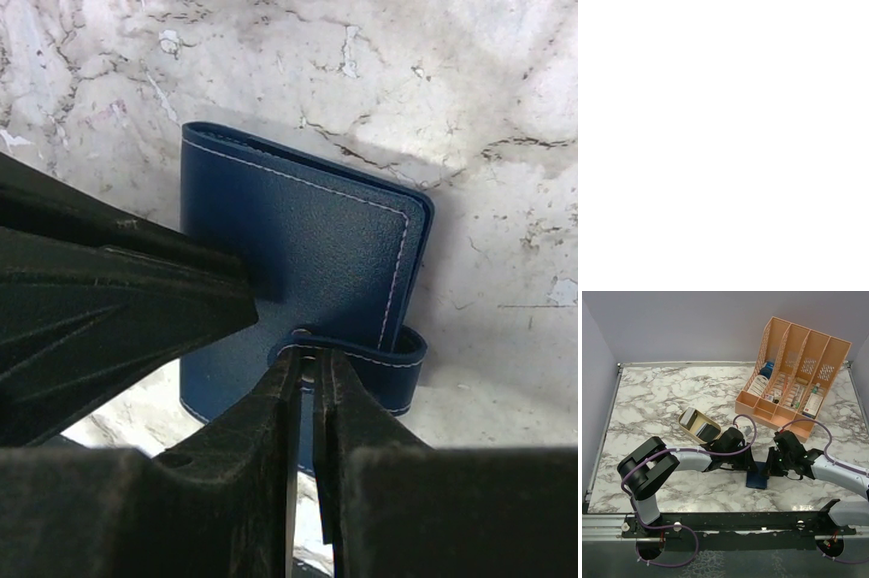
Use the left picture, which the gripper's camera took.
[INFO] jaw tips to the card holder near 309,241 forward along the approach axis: 2.1 cm.
